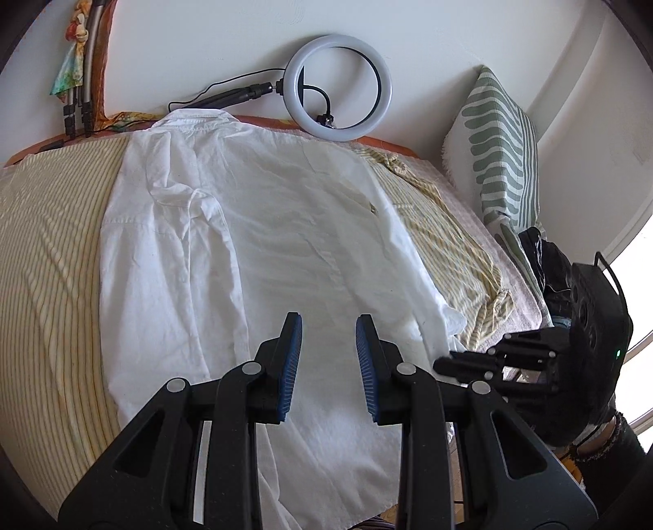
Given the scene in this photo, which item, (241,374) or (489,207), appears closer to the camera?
(241,374)

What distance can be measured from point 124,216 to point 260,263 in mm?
158

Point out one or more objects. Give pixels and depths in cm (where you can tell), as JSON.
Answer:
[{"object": "white shirt", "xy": [253, 245], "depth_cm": 25.0}, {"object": "bed", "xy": [45, 245]}]

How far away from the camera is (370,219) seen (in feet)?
1.10

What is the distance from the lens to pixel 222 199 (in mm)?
274

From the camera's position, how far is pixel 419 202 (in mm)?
453

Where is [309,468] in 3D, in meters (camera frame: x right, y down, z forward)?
(-0.012, 0.149, 0.132)

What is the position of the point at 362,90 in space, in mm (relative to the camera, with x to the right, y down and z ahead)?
(85, -401, 500)

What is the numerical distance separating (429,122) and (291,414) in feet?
2.66

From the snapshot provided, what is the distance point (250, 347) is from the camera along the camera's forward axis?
184 mm

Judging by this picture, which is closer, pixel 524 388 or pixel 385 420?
pixel 385 420

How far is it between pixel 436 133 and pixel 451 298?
0.64 metres

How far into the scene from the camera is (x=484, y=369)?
151mm

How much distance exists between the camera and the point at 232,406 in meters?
0.06

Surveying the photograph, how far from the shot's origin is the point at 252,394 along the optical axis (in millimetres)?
64

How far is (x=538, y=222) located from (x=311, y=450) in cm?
117.5

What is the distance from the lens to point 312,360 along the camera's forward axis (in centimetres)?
19.7

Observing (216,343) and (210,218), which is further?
(210,218)
